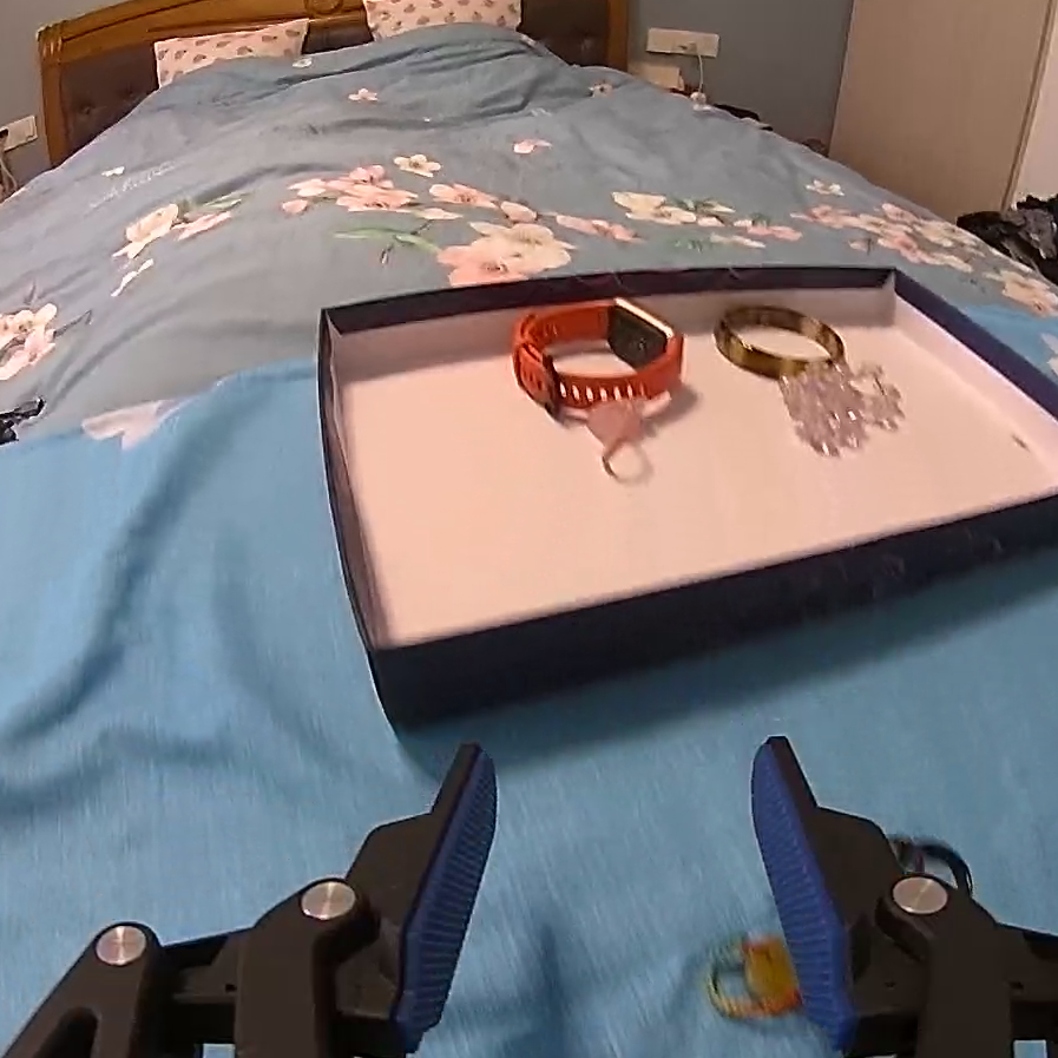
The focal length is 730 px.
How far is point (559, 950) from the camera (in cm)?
13.6
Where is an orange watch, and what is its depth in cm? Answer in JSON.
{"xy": [636, 334], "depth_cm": 29.2}
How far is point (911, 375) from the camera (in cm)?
33.0
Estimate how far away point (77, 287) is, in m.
0.585
